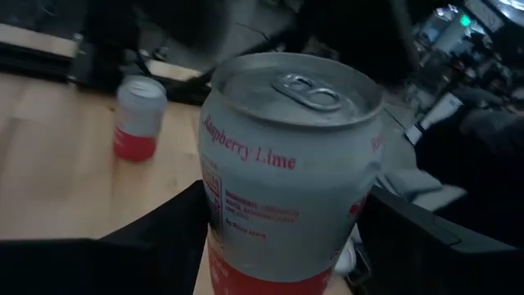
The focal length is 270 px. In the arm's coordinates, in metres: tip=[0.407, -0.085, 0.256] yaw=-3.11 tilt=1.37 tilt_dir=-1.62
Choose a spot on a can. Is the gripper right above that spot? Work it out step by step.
Can: at (290, 131)
Going straight down, the gripper lands at: (288, 196)
Offset right in the image: about -0.018 m
Offset up in the image: about -0.020 m, after correcting for the viewing angle (in raw pixels, the point is above the landing spot)
Image right, in the arm's axes = (cos(yaw), sin(yaw)) = (cos(-3.11), sin(-3.11)) = (-1.000, -0.032)
Image up, in the arm's axes = (-sin(yaw), cos(yaw)) = (0.032, -1.000)
Move = offset right * image right + offset up * image up = -0.018 * (-1.000, -0.032) + (-0.020) * (0.032, -1.000) = (0.017, 0.021) m
New position = tip + move = (0.407, -0.085) + (0.017, 0.021) = (0.424, -0.064) m
Length of the move = sqrt(0.017^2 + 0.021^2) = 0.027 m
Lined up (within 0.02 m)? 0.027 >= 0.02, so no
